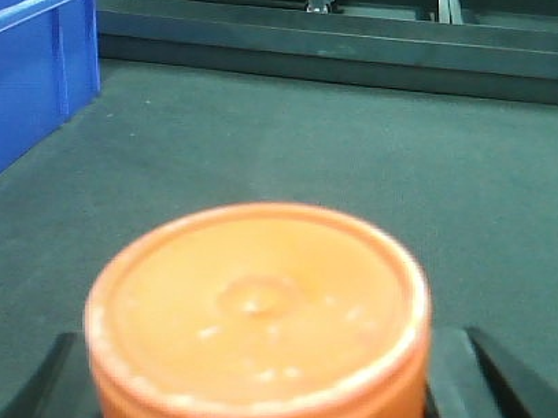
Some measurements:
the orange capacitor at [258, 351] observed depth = 8 cm
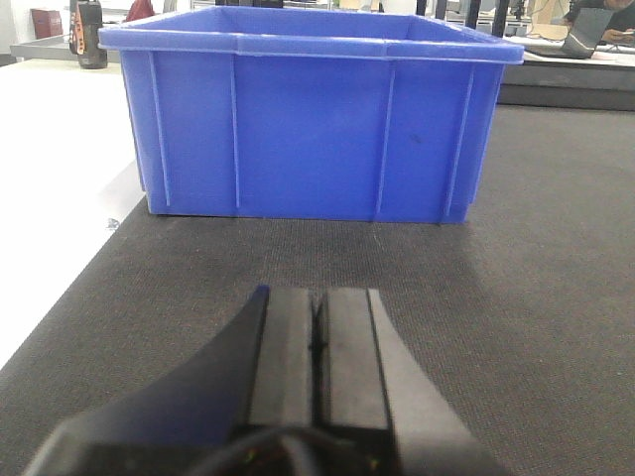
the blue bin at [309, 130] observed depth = 43 cm
